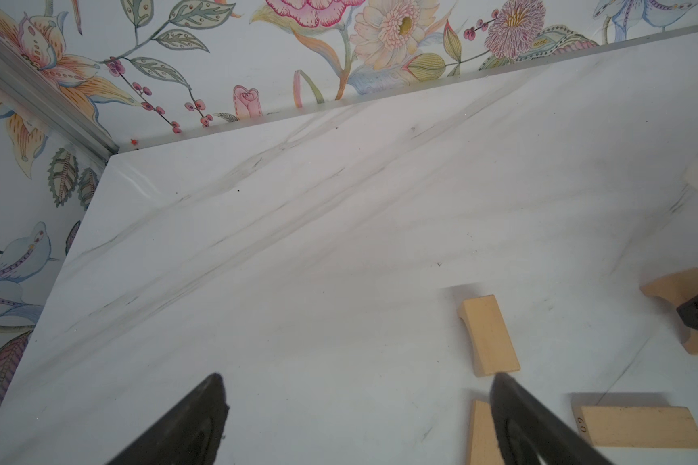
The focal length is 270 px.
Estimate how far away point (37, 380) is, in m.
0.300
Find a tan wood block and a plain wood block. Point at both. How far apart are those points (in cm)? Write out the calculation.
Tan wood block: at (681, 286), depth: about 23.1 cm
Plain wood block: at (495, 358), depth: about 22.5 cm
Gap across the image: about 17.0 cm
Depth gap = 23.1 - 22.5 = 0.6 cm
Straight-line distance = sqrt(gap across the image^2 + depth gap^2) = sqrt(17.0^2 + 0.6^2) = 17.0 cm
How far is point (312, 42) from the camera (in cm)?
41.4
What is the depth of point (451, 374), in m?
0.250
